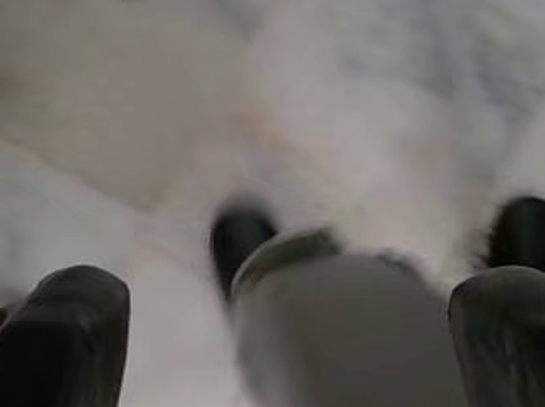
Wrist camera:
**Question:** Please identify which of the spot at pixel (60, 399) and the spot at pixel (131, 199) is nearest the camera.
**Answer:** The spot at pixel (60, 399)

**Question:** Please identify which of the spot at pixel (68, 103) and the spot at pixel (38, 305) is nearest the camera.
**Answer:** The spot at pixel (38, 305)

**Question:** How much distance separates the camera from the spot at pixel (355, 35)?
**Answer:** 64.4 centimetres

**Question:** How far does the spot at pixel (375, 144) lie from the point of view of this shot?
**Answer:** 65.2 centimetres

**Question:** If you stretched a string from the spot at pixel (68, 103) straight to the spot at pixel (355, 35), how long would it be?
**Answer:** 27.5 centimetres

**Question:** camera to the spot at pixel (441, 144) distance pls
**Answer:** 65.8 centimetres

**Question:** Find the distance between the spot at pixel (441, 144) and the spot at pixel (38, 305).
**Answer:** 61.3 centimetres

